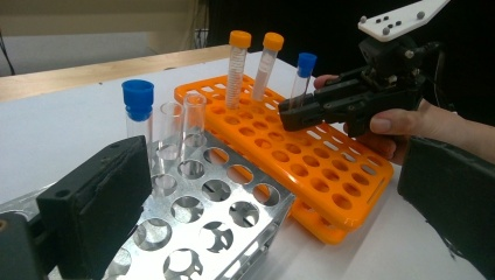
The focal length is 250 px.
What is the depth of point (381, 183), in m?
0.248
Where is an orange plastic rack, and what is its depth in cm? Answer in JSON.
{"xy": [330, 170], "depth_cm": 24.6}
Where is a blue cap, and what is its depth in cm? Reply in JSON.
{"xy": [138, 88], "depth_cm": 13.7}
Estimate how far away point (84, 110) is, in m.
0.309
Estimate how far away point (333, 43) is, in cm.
110.5
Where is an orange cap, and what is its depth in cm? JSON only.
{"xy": [239, 41], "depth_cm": 24.8}
